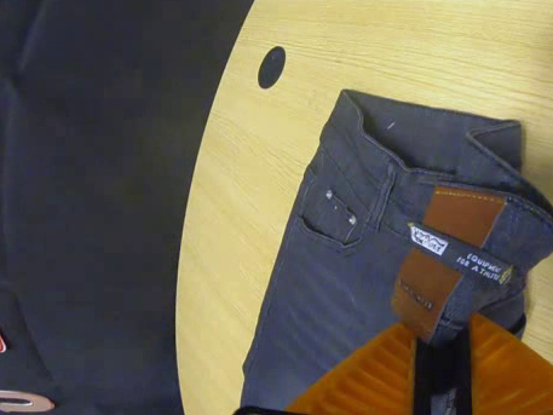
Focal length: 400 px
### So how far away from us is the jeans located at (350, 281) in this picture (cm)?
It's about 29.2 cm away.

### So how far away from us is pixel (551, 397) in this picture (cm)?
It's about 6.8 cm away.

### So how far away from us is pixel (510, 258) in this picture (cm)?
It's about 10.0 cm away.

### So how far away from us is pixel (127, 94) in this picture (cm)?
It's about 47.8 cm away.

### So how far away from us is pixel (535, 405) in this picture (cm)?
It's about 6.6 cm away.

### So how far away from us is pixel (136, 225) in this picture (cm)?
It's about 58.4 cm away.

